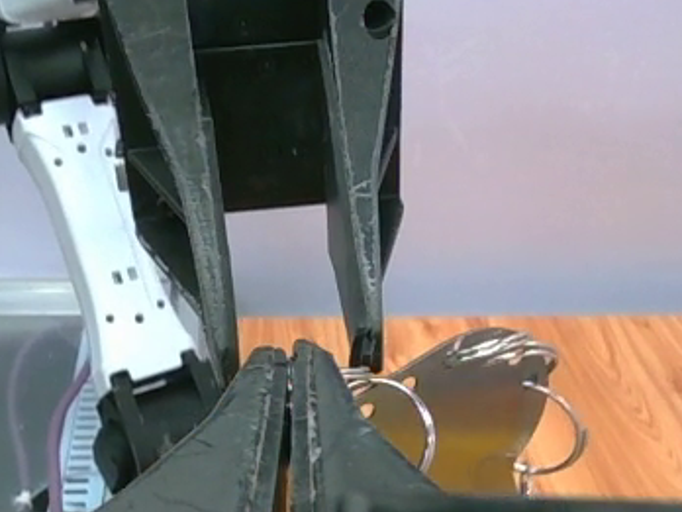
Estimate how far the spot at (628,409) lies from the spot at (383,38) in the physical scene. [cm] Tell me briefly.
The distance of the spot at (383,38) from the spot at (628,409) is about 64.9 cm.
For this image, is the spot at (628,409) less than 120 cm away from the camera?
yes
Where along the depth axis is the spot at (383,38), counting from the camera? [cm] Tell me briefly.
The spot at (383,38) lies at roughly 19.7 cm from the camera.
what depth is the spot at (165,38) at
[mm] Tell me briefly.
In camera coordinates, the spot at (165,38) has a depth of 188 mm.
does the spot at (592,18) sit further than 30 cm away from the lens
yes
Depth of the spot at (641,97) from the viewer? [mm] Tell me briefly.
The distance between the lens and the spot at (641,97) is 817 mm.
